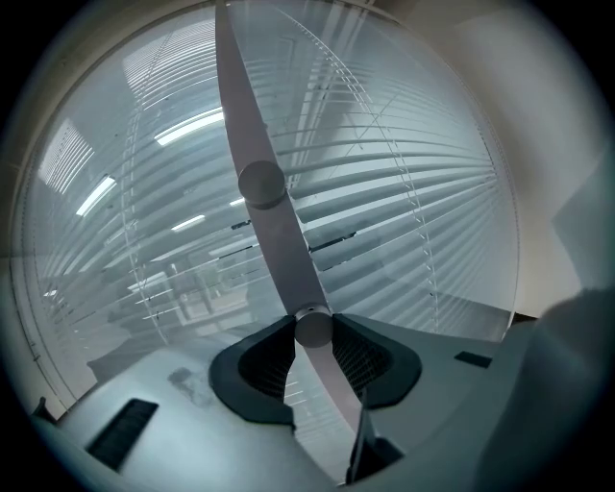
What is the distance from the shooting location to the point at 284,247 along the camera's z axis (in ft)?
0.326

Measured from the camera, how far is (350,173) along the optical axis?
0.483 feet

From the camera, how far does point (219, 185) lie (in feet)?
0.383

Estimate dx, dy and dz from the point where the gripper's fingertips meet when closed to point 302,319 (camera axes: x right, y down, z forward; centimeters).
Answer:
(-1.3, -0.1, -1.3)

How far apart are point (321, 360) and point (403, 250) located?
0.149 metres

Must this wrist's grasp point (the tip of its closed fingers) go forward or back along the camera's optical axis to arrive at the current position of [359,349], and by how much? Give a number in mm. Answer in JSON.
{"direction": "back", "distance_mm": 43}

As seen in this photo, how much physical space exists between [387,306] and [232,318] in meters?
0.170

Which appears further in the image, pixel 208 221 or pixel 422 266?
pixel 422 266

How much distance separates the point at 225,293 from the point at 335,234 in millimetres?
121

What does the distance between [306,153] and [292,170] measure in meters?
0.025

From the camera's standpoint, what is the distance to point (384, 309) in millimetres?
150

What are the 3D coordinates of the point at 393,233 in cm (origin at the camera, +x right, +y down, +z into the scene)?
(9.8, -1.4, 15.6)

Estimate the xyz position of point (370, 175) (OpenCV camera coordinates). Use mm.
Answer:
(71, -82, 152)

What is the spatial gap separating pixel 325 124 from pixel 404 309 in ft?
0.809

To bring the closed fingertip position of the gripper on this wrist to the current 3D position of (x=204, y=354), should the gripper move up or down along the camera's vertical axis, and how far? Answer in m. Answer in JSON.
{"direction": "down", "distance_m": 0.064}

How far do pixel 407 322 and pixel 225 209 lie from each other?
25.1cm

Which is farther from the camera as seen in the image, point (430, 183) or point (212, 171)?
point (430, 183)

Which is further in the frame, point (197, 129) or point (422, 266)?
point (422, 266)

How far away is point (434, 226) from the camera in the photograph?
171 mm

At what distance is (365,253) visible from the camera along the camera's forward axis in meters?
0.147

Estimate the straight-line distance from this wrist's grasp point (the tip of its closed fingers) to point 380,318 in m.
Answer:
0.089

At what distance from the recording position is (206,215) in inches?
4.56

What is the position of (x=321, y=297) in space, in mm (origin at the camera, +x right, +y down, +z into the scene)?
(10, 43, 118)

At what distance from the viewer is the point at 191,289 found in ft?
0.377

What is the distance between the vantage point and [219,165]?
115 millimetres
